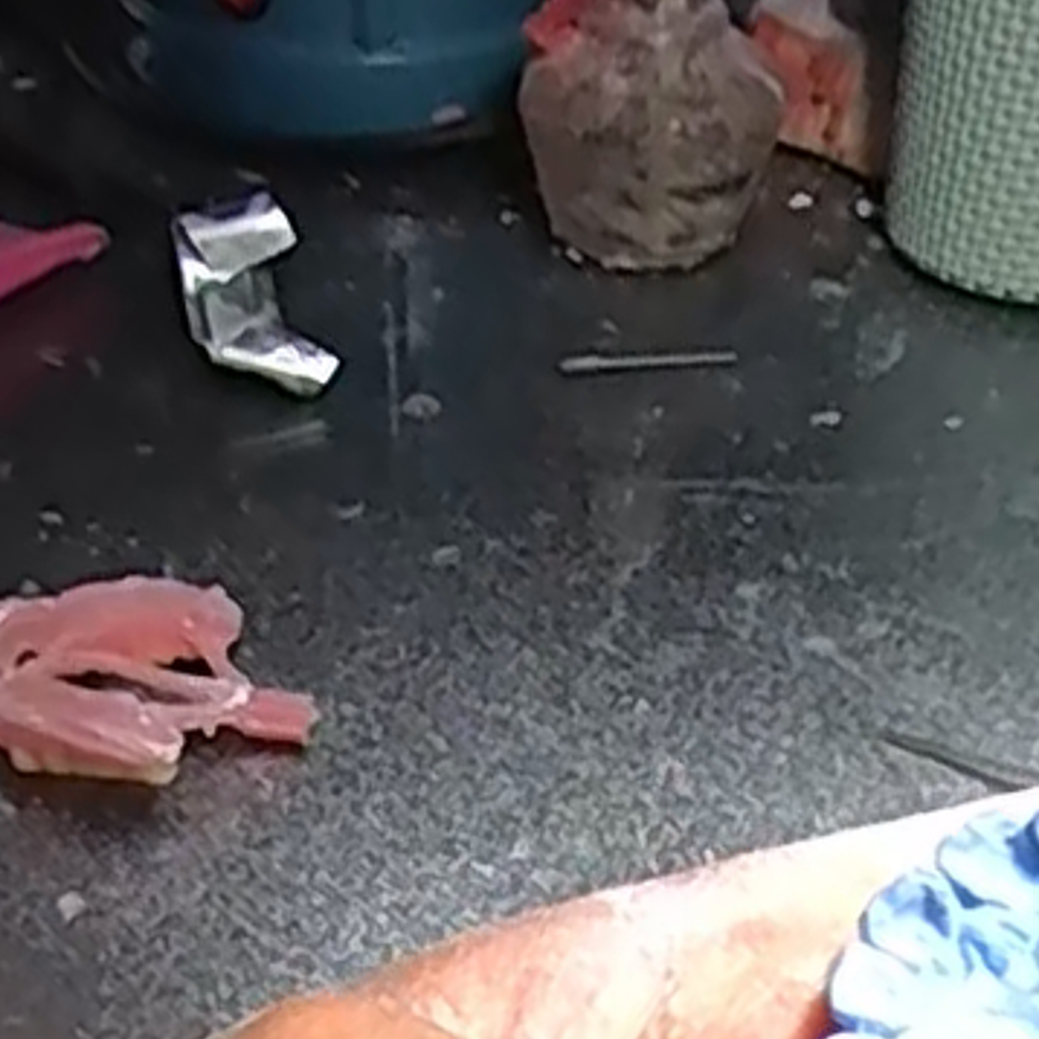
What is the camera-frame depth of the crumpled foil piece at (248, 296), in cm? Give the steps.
Edges: (236, 199), (303, 399)
Actual size across the view ≈ 5.6 cm
Apparent size = sqrt((303 - 236)^2 + (399 - 199)^2) = 211 px
Focal length ≈ 1720 px
Distance = focal length * actual size / apparent size = 1720 * 5.6 / 211 = 45.6 cm
